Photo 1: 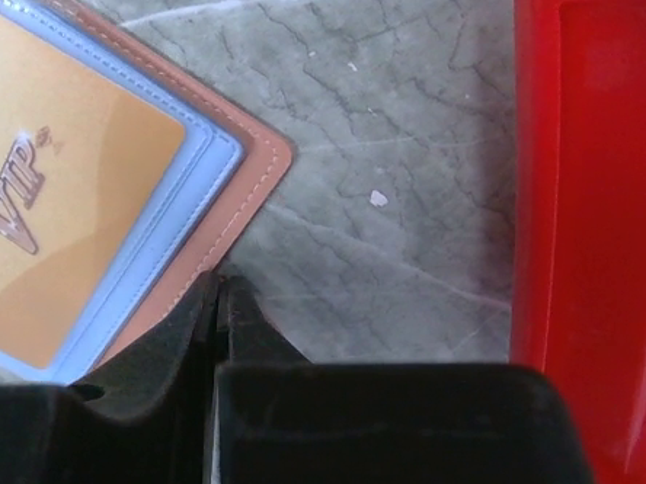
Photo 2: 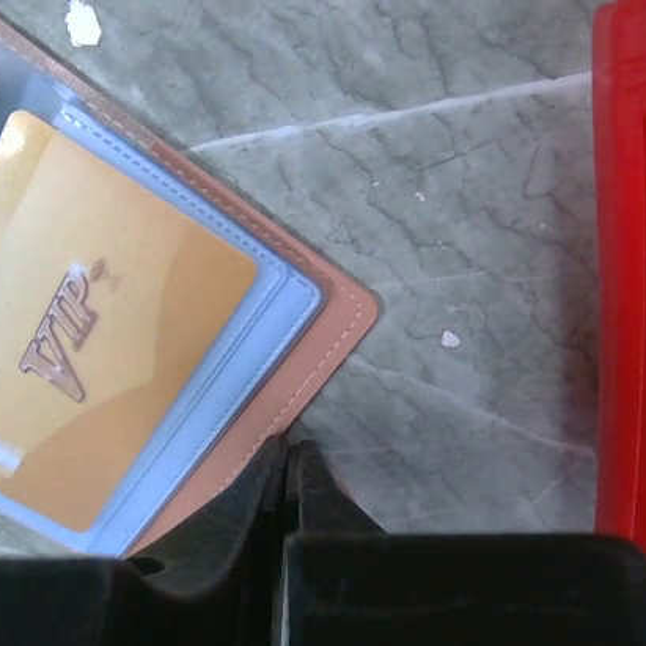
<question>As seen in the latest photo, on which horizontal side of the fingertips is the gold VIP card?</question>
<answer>left</answer>
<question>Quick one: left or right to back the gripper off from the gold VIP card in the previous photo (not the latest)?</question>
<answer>right</answer>
